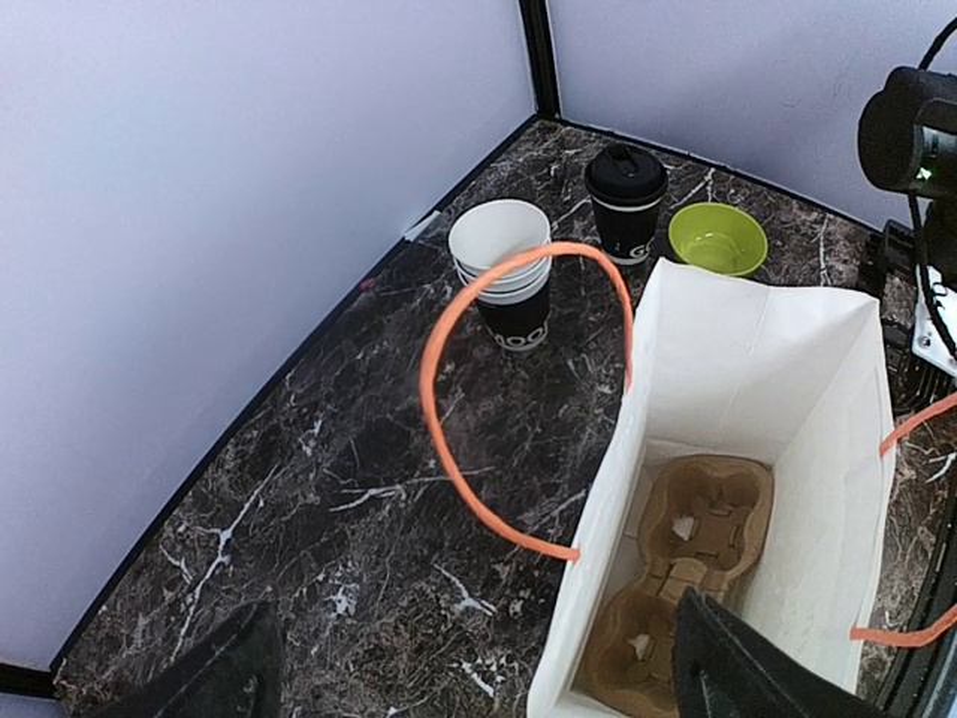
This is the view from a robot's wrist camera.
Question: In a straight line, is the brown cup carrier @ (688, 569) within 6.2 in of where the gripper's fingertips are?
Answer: Nope

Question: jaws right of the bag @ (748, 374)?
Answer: Nope

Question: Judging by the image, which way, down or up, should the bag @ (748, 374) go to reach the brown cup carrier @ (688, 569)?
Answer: Down

